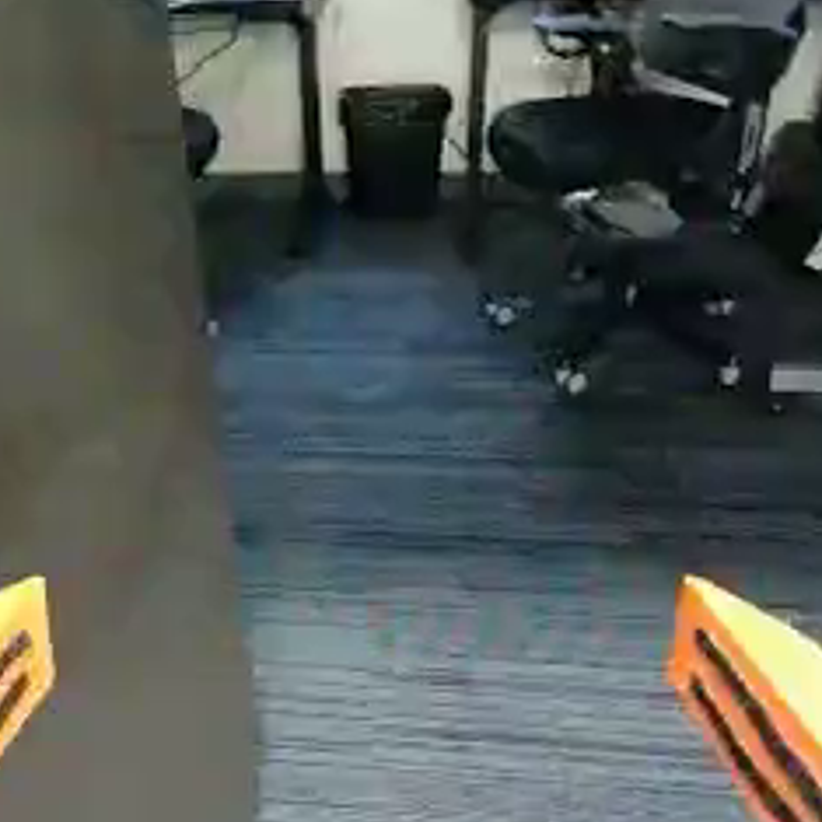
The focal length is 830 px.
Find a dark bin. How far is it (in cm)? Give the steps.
Position in the image: (393, 124)
Opposite edges: (348, 150), (442, 150)
Apparent size = 442 - 348 = 94 px
Actual size: about 32.1 cm
Depth = focal length * actual size / apparent size = 830 * 32.1 / 94 = 283.4 cm
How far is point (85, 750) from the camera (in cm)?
52.9
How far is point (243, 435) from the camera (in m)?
1.831
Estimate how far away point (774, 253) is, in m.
2.584
